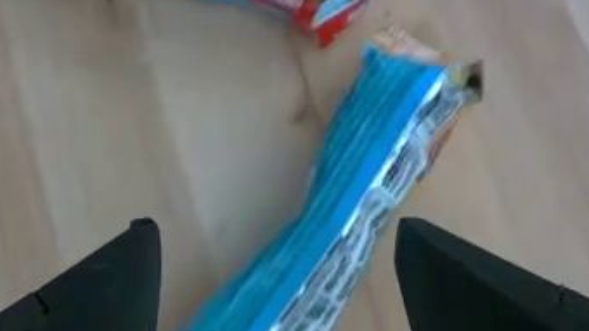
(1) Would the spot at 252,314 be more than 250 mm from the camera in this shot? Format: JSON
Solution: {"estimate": false}
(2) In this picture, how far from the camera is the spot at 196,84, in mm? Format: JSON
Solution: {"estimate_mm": 180}
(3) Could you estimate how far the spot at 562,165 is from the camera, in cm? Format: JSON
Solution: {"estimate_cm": 18}
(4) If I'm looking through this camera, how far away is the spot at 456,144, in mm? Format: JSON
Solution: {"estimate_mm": 180}
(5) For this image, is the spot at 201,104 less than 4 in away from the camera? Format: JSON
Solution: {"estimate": false}
